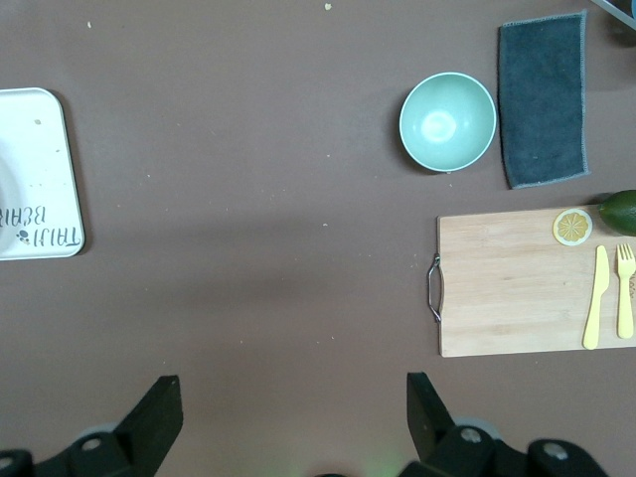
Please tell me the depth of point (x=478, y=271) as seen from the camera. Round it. 24 in
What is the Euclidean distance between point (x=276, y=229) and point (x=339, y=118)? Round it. 8 in
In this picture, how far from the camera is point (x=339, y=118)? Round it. 23 in
